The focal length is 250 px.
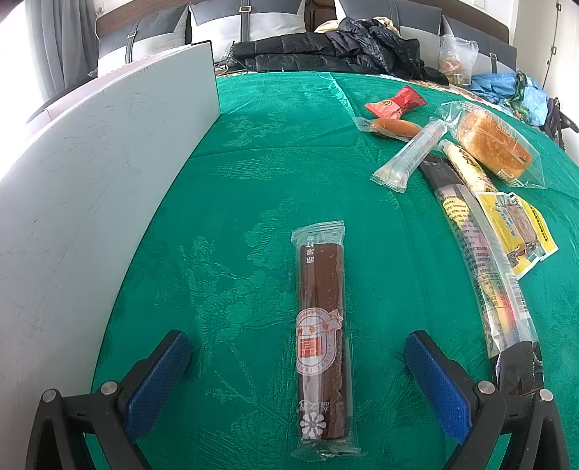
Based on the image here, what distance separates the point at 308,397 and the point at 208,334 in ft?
0.19

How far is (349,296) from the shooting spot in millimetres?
123

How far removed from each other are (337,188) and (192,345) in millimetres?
139

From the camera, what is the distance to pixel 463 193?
160mm

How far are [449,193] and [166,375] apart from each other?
211 mm

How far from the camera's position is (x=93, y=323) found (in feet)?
0.33

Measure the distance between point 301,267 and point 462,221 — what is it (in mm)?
119

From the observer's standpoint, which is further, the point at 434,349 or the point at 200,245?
the point at 200,245

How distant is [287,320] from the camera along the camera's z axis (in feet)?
0.38

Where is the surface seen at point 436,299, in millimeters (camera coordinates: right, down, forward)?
(81, 34, 119)

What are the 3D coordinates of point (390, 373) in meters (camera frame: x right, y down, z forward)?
(0.046, 0.062, 0.096)

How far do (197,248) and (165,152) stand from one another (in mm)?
90

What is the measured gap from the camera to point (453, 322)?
0.357 ft

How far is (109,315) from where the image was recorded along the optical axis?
0.12 m

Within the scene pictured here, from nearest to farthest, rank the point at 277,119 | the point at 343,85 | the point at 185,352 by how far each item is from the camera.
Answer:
the point at 185,352 < the point at 277,119 < the point at 343,85

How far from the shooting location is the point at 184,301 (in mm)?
123

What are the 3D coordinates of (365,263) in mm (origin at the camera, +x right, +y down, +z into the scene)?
(42, 15, 136)

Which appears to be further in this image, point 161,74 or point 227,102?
point 227,102

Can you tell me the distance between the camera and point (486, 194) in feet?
0.50

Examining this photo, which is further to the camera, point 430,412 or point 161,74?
point 161,74

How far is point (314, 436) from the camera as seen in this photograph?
72 millimetres

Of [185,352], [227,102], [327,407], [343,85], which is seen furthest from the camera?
[343,85]

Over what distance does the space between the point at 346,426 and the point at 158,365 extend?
0.08m
